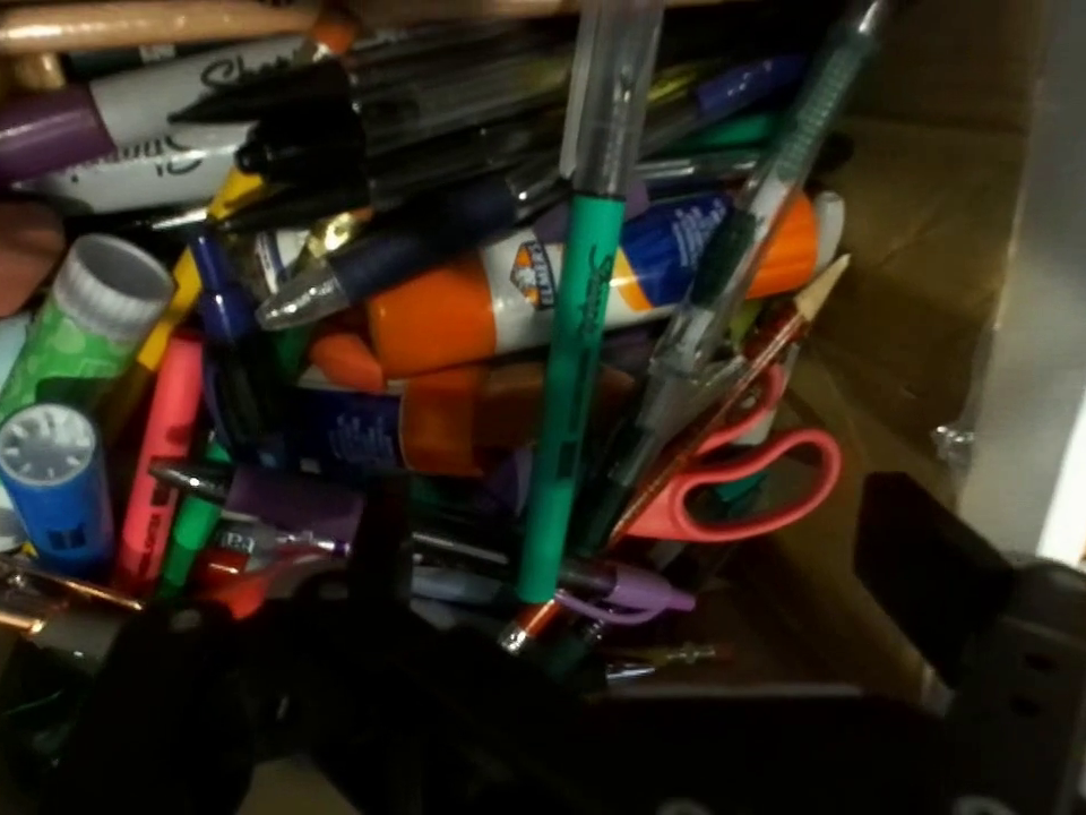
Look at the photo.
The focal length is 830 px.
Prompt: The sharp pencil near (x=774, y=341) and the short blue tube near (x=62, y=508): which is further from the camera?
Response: the sharp pencil

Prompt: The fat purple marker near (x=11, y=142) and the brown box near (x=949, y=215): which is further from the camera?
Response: the brown box

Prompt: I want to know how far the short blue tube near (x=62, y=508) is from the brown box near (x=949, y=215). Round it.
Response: approximately 19 cm

